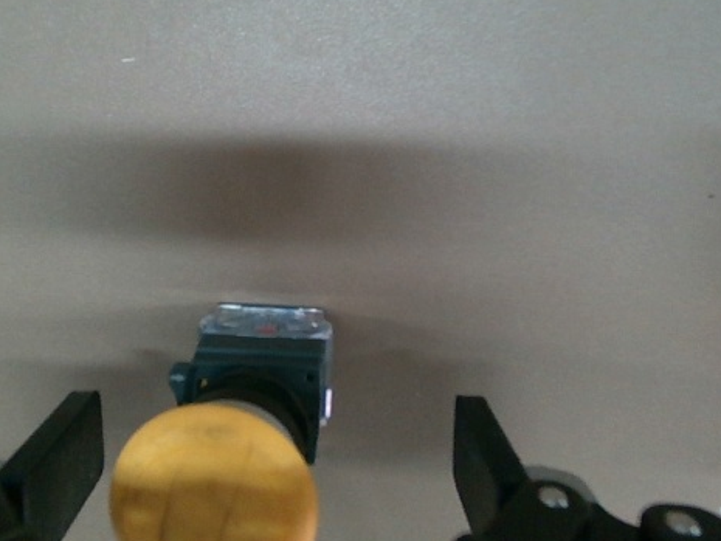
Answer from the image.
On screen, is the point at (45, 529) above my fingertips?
no

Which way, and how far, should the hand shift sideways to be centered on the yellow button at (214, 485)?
left by 9 millimeters

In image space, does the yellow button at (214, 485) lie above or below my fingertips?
below

